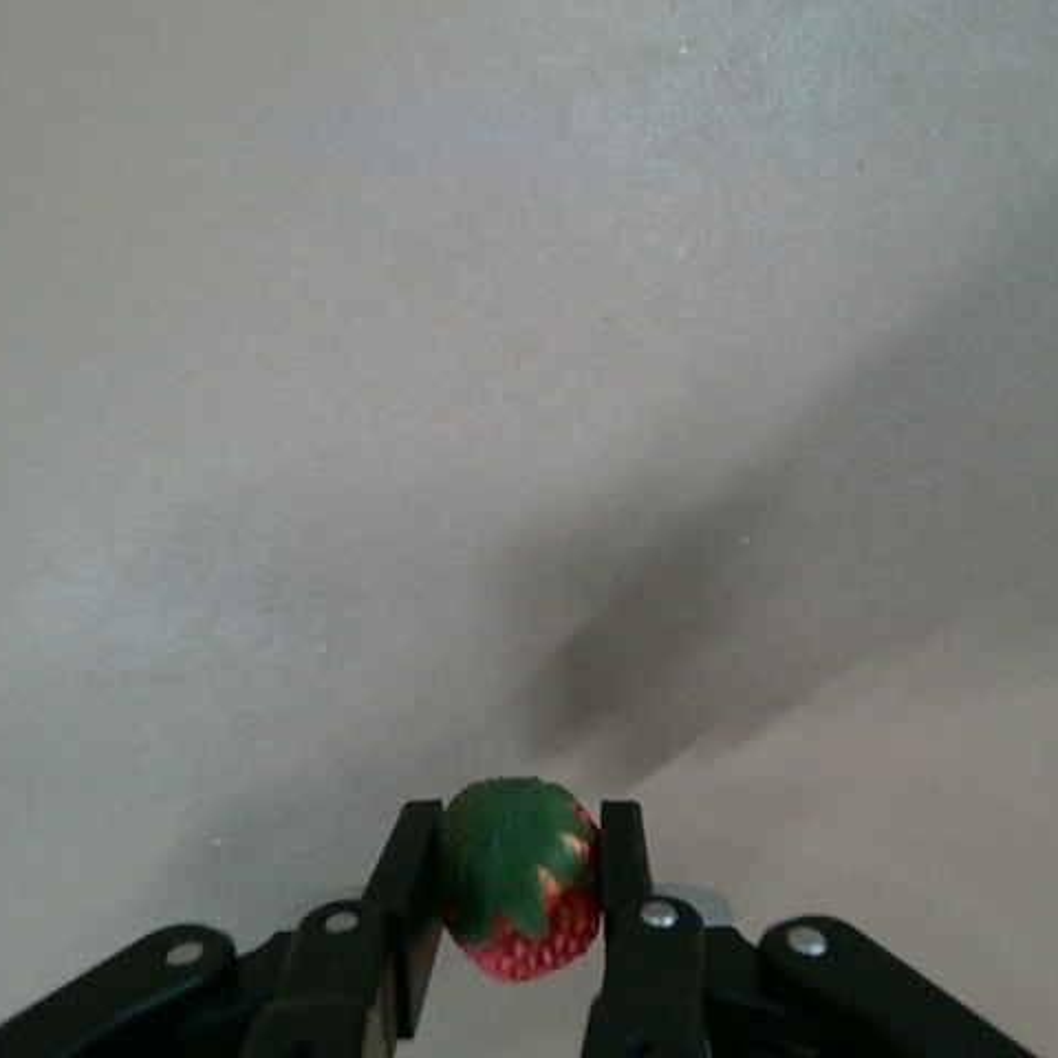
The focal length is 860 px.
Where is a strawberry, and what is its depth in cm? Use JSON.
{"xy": [516, 860], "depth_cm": 13.3}
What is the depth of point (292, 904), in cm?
19.9
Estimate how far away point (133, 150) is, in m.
0.162
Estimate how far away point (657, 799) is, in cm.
19.2
